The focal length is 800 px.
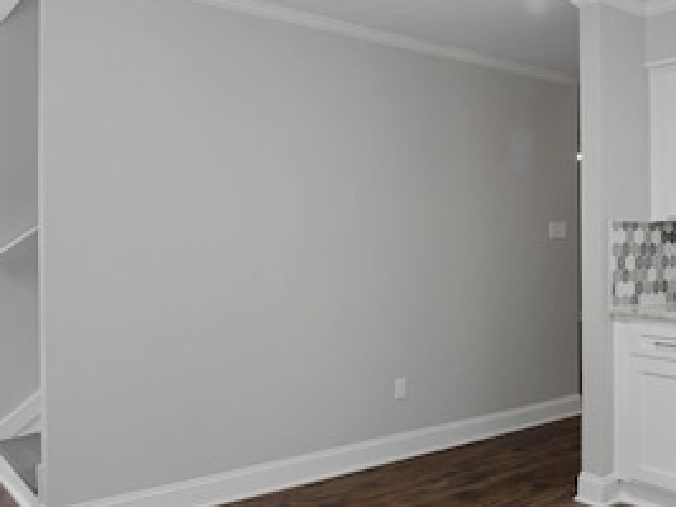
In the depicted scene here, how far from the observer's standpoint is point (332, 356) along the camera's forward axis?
14.9 feet

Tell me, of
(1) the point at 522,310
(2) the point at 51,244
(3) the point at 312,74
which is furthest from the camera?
(1) the point at 522,310

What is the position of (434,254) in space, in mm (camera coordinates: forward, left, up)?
(4927, -607, -8)

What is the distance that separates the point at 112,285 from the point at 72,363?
376mm

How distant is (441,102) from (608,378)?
2.08 meters

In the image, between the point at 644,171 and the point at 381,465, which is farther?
the point at 381,465

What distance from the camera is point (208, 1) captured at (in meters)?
4.13

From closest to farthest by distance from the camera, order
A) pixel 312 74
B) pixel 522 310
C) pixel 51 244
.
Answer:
pixel 51 244, pixel 312 74, pixel 522 310

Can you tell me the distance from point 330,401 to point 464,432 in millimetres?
998

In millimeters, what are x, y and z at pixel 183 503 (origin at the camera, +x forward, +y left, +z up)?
(4083, 697, -1189)

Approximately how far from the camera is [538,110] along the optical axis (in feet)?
17.8

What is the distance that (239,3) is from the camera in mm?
4204

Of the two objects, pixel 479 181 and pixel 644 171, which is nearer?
pixel 644 171

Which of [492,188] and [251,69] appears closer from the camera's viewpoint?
[251,69]

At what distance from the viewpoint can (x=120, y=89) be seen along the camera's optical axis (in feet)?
12.9

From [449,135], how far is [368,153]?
0.63 meters

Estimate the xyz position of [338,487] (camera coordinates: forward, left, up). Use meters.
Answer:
(4.30, -0.02, -1.23)

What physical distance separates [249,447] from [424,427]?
112cm

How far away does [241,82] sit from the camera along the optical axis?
425 cm

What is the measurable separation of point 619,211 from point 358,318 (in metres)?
1.64

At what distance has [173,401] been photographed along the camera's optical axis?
4.08m

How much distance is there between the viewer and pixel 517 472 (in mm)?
4315

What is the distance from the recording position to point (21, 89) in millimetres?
4987
